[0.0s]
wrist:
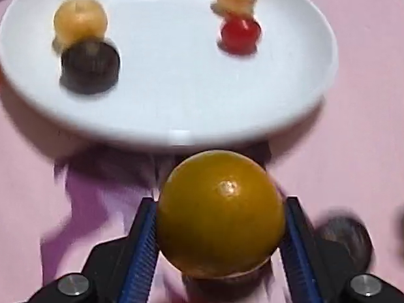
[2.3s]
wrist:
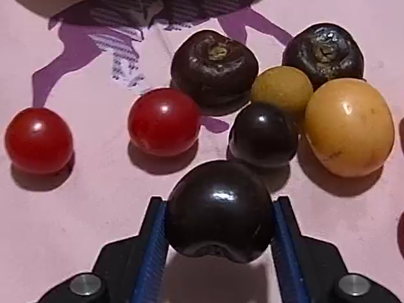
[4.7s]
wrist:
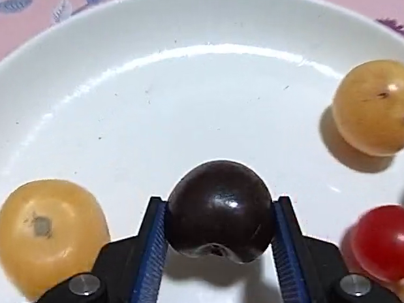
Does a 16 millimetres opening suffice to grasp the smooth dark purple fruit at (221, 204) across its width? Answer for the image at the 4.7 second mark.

No

